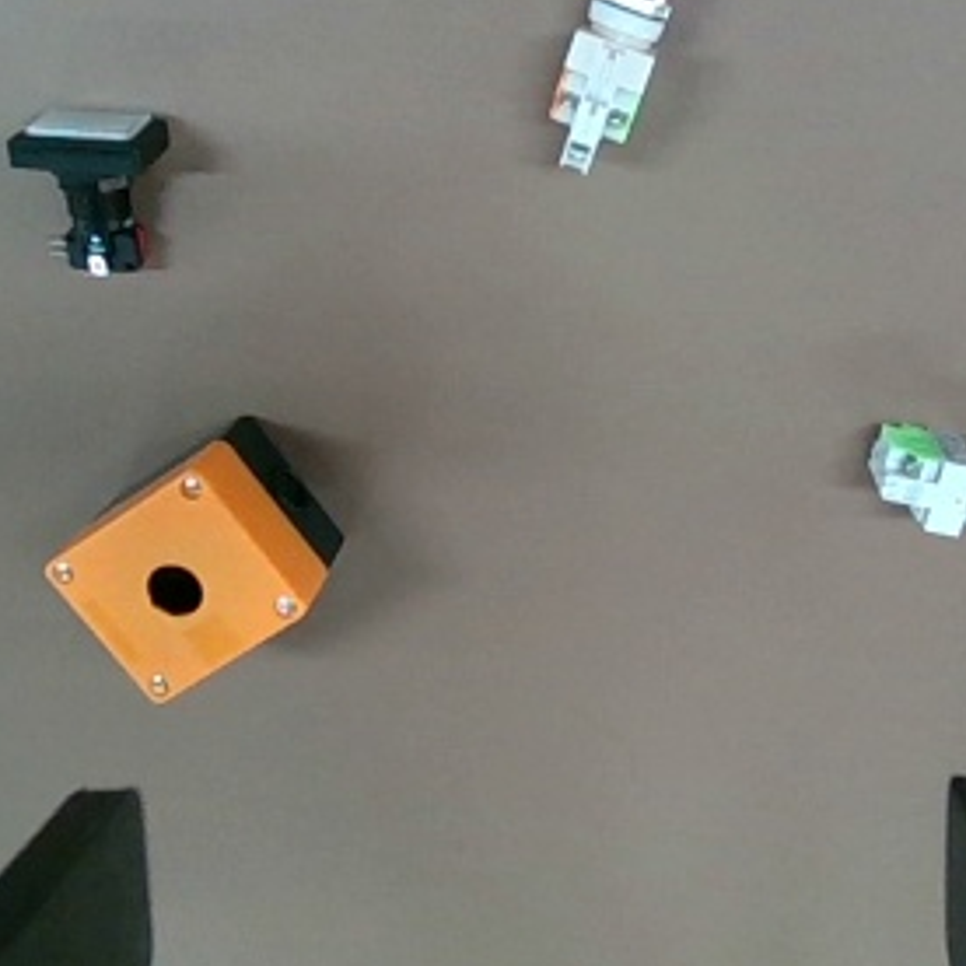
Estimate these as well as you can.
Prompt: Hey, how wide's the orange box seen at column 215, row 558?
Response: 97 millimeters or so.

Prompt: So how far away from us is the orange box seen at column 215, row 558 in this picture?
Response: I'd say 513 millimeters.

